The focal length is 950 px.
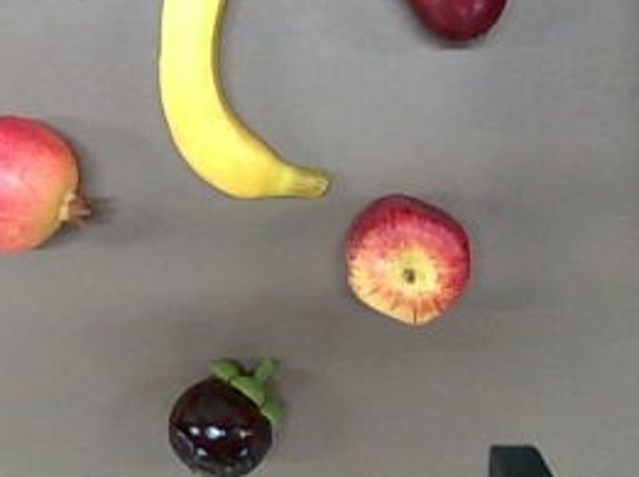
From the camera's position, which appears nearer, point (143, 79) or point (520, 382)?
point (143, 79)

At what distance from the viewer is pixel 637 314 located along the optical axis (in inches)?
23.29

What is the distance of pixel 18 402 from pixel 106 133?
18.3 cm

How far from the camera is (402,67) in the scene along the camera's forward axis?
0.553m

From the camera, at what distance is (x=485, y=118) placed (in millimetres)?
560

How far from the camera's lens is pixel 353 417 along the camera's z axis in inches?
24.01

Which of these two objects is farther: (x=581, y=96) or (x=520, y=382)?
(x=520, y=382)

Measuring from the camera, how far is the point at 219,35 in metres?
0.546

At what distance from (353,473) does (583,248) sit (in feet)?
0.657

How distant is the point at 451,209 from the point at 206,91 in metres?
0.163

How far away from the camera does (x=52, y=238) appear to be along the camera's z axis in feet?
1.902

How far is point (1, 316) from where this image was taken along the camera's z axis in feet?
1.946

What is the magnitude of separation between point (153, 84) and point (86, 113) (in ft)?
0.145

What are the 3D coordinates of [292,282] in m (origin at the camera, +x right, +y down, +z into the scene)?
(-0.017, 0.025, 0.587)

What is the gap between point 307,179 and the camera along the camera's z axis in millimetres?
554

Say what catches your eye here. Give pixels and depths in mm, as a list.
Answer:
- banana (204,45): 522 mm
- apple (410,255): 520 mm
- fruits (219,429): 556 mm

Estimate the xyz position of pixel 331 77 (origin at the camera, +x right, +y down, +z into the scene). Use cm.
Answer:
(0.7, -9.6, 55.4)
